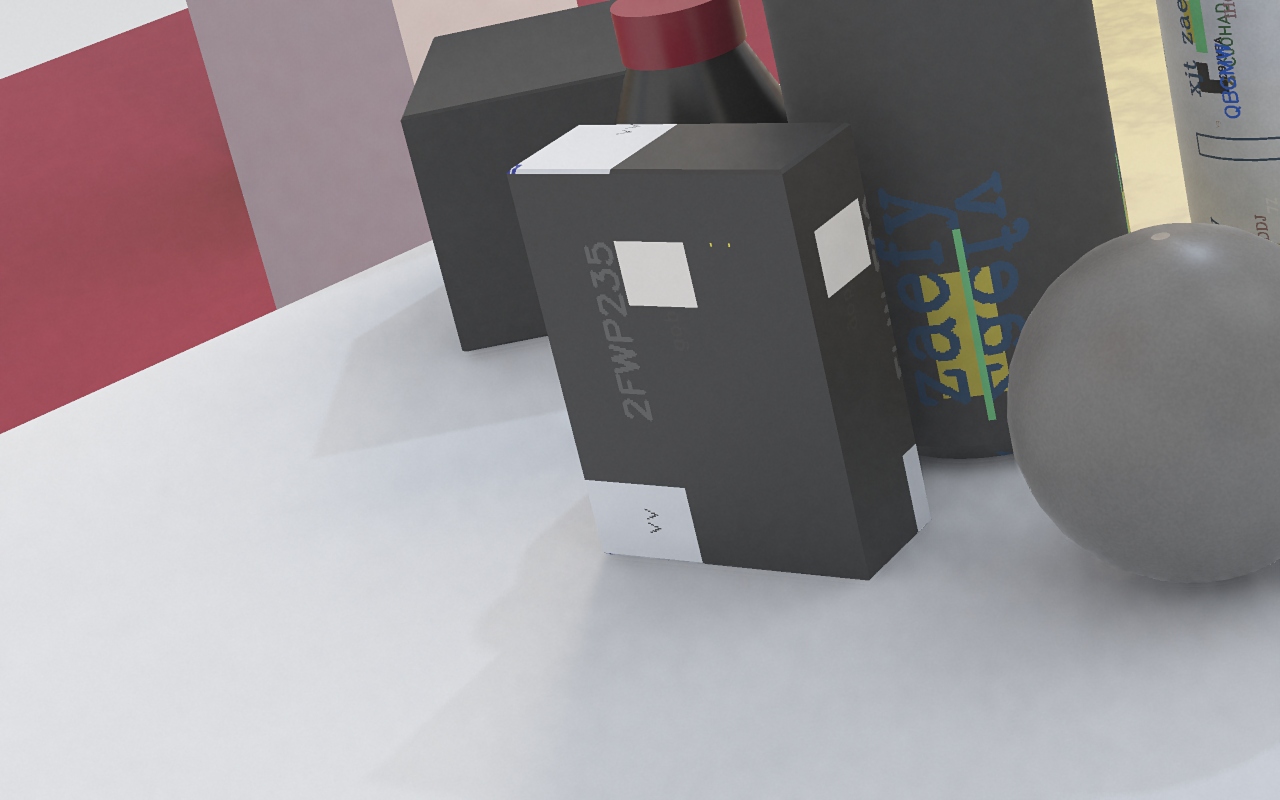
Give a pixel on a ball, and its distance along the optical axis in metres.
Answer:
(1157, 402), 0.526 metres

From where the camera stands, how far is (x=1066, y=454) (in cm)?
53.9

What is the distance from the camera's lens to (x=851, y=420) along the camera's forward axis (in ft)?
1.932

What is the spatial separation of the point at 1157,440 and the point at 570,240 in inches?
5.57

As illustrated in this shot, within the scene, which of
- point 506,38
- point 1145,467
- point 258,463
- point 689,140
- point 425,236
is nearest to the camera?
point 1145,467

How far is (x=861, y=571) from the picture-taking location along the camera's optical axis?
598mm

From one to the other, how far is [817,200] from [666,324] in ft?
0.151

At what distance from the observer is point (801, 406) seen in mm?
587

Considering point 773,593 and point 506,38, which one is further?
point 506,38

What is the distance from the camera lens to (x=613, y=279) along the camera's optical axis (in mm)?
601

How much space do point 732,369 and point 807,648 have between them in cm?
6.1

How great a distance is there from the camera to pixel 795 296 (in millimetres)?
575

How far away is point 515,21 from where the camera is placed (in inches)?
32.23

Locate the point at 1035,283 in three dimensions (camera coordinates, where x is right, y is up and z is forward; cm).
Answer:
(8.7, 2.6, 61.9)

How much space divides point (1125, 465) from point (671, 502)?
0.407 feet

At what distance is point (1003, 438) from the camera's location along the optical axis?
0.631 metres

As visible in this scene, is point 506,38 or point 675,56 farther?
point 506,38

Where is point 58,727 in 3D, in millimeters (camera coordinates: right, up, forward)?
(-129, -72, 622)
